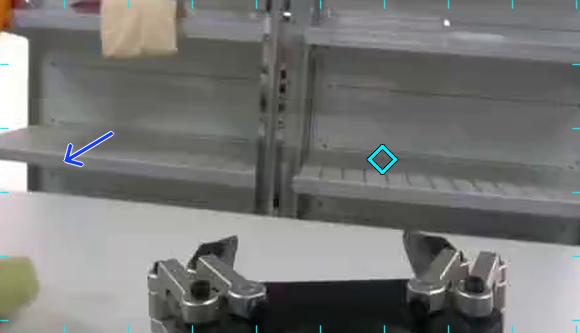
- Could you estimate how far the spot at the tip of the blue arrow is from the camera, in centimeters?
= 114
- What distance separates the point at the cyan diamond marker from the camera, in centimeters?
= 131
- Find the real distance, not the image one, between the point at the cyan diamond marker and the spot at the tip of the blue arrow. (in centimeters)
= 91
